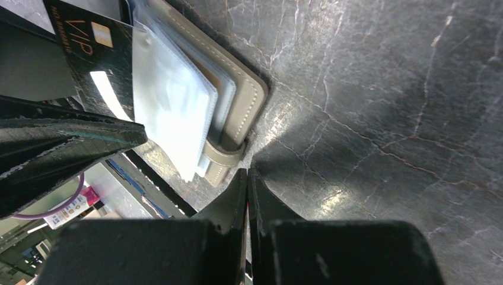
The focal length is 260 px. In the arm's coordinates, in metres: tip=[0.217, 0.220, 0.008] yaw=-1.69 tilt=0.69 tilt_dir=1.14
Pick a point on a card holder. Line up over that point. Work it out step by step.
Card holder: at (240, 89)
Spot straight below the gripper: (251, 170)
Error right in the image ≈ 0.000 m
Error up in the image ≈ 0.054 m
Image right, in the arm's axes = (cos(yaw), sin(yaw)) = (cos(-1.69), sin(-1.69)) = (-0.119, -0.993)
Image up, in the arm's axes = (-sin(yaw), cos(yaw)) = (0.993, -0.119)
Move = error right · image right + error up · image up = 0.000 · (-0.119, -0.993) + 0.054 · (0.993, -0.119) = (0.054, -0.006) m
Target = tip + move = (0.217, 0.220) + (0.054, -0.006) = (0.271, 0.214) m
Length of the move = √(0.054² + (-0.006)²) = 0.054 m
Lined up already (within 0.02 m)? 0.054 ≥ 0.02, so no
